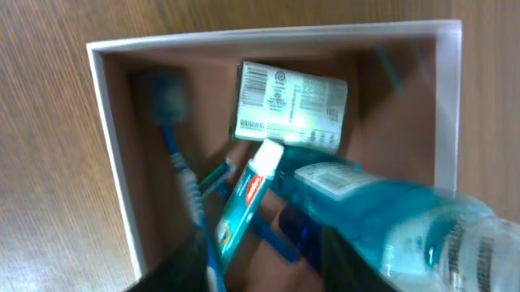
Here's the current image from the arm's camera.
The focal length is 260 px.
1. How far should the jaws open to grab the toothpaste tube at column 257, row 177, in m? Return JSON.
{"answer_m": 0.021}
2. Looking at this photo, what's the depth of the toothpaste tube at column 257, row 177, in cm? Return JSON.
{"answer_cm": 18.8}
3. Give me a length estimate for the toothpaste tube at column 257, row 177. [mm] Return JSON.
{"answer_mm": 87}
